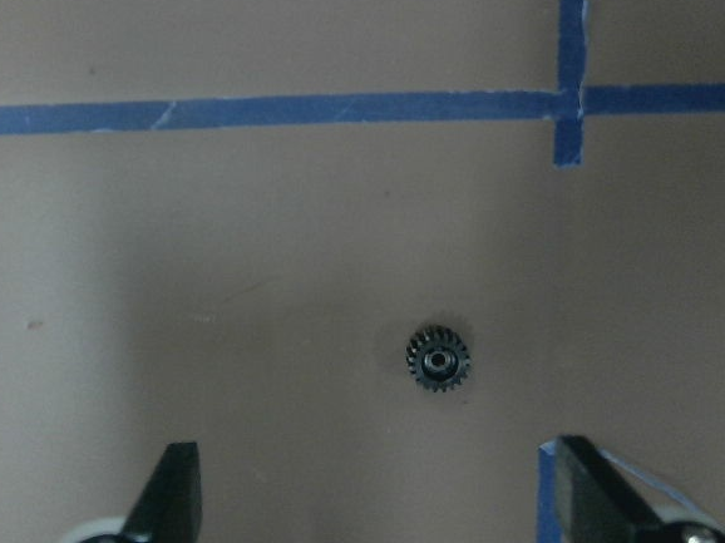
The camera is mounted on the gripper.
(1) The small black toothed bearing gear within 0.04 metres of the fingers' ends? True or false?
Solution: false
